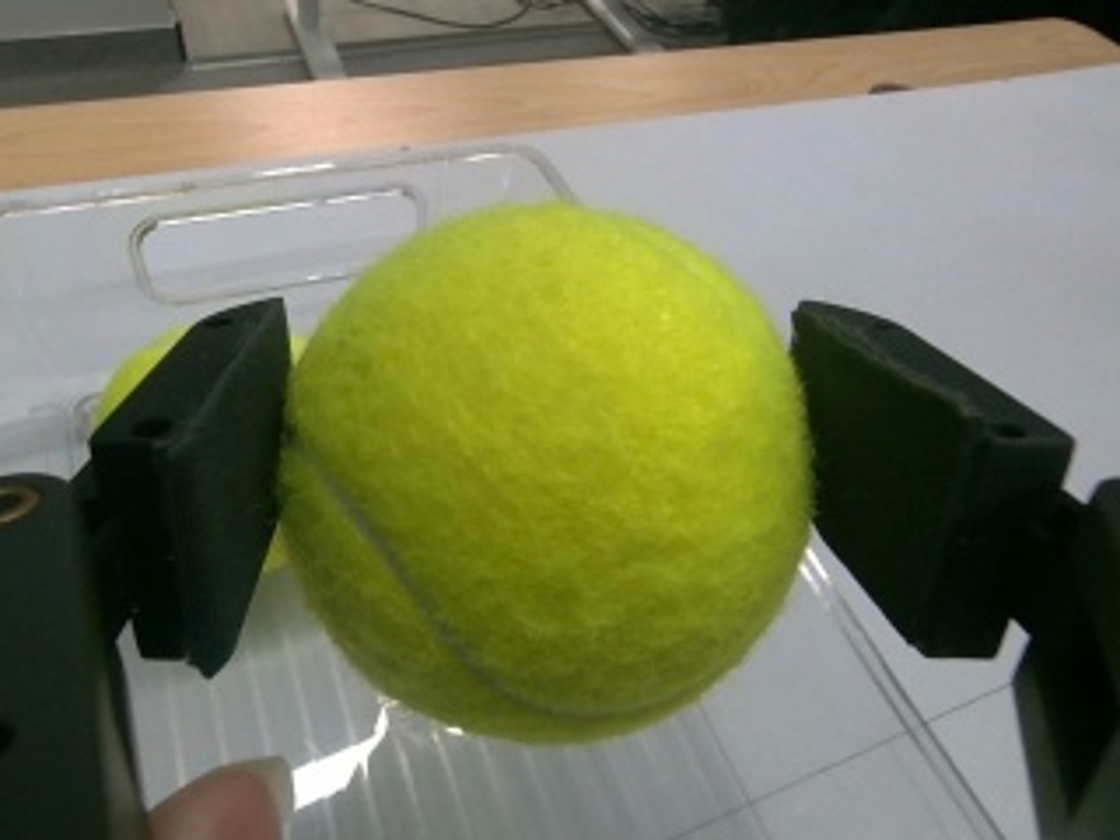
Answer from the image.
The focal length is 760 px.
What width must the gripper clear to close on the fuzzy yellow-green tennis ball near (544, 470)?
[A] 6.8cm [B] 3.4cm [C] 26.4cm [D] 13.4cm
[A] 6.8cm
